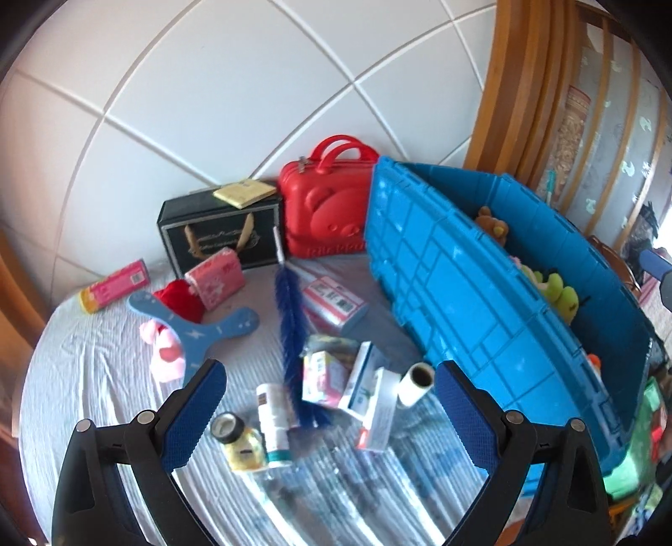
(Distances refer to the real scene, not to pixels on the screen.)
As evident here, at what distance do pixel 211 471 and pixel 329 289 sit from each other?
0.41 meters

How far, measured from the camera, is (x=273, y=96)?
45.8 centimetres

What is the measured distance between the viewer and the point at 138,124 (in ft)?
1.18

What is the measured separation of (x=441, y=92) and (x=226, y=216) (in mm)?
709

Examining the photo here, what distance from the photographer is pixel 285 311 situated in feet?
1.57

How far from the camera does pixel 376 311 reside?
563 mm

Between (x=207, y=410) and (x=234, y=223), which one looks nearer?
(x=207, y=410)

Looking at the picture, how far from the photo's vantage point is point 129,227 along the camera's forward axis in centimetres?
51.1

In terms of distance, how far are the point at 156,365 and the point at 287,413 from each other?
9.79 inches

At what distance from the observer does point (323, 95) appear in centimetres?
49.6

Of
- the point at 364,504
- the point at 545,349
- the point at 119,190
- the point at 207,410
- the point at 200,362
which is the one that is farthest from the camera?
the point at 119,190

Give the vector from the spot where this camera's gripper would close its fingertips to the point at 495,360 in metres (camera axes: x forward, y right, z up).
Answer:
(0.113, 0.187, -0.048)

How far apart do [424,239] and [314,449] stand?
36.0 centimetres

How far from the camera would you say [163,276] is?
1.889 feet

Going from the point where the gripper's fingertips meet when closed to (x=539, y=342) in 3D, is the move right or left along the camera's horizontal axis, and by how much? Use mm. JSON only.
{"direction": "right", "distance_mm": 201}

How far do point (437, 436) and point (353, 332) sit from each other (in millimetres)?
267

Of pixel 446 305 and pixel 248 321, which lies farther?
pixel 248 321

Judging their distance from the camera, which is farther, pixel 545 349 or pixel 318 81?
pixel 318 81

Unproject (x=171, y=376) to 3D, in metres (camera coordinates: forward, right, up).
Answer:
(0.374, -0.281, -0.158)

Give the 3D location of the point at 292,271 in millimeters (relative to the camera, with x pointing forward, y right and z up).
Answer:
(516, -78, 31)

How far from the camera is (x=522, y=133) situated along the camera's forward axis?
0.58 m

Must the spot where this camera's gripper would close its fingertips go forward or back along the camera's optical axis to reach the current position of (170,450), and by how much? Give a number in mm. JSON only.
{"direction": "back", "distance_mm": 73}

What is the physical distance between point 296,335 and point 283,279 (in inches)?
4.75

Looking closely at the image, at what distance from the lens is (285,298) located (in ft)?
1.61

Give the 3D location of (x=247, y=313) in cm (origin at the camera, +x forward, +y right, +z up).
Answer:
(50.6, -17.0, -5.3)

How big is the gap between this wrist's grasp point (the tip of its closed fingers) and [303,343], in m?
0.32

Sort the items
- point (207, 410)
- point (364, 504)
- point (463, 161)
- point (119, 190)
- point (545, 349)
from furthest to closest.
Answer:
point (463, 161)
point (119, 190)
point (364, 504)
point (545, 349)
point (207, 410)
